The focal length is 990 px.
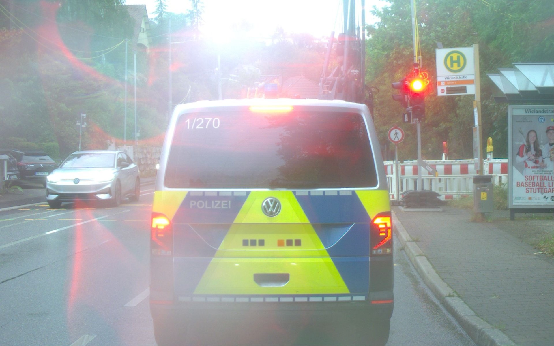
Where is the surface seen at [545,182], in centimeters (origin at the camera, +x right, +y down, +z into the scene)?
(520, 24, 1900)

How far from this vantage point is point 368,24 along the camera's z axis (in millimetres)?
59280

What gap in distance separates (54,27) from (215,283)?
4366cm

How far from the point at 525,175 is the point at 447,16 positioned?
1619 centimetres

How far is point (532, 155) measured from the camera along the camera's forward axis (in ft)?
62.3

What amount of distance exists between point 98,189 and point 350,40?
34.0 metres

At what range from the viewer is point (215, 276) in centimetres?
698

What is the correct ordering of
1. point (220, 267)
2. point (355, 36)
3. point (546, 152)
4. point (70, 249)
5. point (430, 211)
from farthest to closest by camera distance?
point (355, 36)
point (430, 211)
point (546, 152)
point (70, 249)
point (220, 267)

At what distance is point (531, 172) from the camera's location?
19.0 m

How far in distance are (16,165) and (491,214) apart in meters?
18.5

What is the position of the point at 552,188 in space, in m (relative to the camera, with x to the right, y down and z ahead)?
(5.32, 0.36, 18.98)

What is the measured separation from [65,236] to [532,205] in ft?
28.8

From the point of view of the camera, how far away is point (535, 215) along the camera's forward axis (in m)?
21.0

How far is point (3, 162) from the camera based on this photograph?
31.2 metres

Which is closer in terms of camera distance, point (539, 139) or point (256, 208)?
point (256, 208)

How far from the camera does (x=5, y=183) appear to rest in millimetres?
31616

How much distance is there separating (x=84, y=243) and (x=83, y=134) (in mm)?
26809

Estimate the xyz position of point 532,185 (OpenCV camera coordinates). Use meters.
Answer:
(4.94, 0.30, 19.00)

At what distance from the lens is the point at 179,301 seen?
276 inches

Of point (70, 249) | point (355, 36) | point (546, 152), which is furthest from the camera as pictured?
point (355, 36)

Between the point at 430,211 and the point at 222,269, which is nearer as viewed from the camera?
the point at 222,269

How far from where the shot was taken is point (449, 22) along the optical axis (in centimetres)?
3356

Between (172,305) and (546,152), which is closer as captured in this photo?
(172,305)
